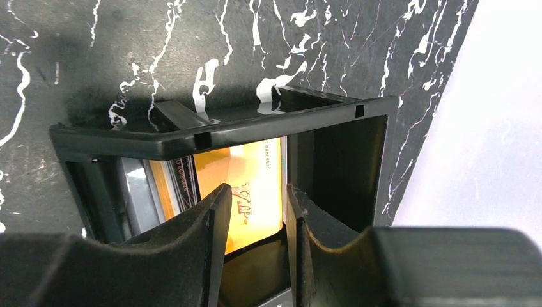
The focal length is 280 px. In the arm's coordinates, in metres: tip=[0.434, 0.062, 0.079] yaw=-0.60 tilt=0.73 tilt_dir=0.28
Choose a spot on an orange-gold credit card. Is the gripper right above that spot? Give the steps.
Orange-gold credit card: at (243, 165)
Where the gripper would land: (236, 172)
Offset right in the image ≈ 0.005 m
Offset up in the image ≈ 0.003 m
Image right, in the arm's axes = (cos(yaw), sin(yaw)) = (cos(-0.60), sin(-0.60)) = (0.825, -0.565)
Image up, in the arm's axes = (-sin(yaw), cos(yaw)) = (0.565, 0.825)
Move = offset right × image right + offset up × image up = 0.005 × (0.825, -0.565) + 0.003 × (0.565, 0.825) = (0.006, 0.000) m
New position = tip + move = (0.434, 0.062) + (0.006, 0.000) = (0.440, 0.062) m
Length of the move = √(0.006² + 0.000²) = 0.006 m
Lined up (within 0.02 m)? 0.006 < 0.02, so yes
